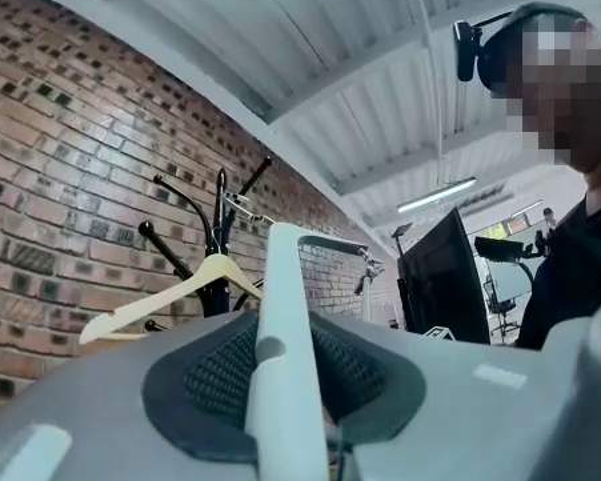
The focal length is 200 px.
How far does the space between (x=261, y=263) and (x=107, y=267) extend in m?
0.643

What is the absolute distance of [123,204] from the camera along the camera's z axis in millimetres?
455

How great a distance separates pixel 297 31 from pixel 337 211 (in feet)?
5.920

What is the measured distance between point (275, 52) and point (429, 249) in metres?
1.648

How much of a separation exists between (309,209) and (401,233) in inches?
28.94

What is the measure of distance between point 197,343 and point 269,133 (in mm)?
1621

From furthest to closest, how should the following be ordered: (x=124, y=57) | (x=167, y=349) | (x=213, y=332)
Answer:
(x=124, y=57) > (x=213, y=332) > (x=167, y=349)

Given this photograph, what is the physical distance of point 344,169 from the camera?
2486mm

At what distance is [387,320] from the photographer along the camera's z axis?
1.740m

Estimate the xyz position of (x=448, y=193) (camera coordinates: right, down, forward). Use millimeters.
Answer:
(2156, -612, 2534)

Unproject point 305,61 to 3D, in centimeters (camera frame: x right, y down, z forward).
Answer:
(7.3, -129.4, 112.3)

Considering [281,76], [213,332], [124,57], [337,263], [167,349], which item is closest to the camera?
[167,349]

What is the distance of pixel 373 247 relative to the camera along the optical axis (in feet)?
12.075

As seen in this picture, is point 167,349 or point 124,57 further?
point 124,57

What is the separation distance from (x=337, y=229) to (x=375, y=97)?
1.339 m

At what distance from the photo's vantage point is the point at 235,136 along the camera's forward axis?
101.9 centimetres

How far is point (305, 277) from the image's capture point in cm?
127.3

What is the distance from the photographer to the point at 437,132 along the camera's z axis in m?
1.669

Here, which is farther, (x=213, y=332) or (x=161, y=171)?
(x=161, y=171)

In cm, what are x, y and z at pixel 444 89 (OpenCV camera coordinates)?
(143.7, -137.8, 139.7)

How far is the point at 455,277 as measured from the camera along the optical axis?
2.834 feet

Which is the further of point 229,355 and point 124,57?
point 124,57

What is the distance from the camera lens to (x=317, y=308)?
129.0cm
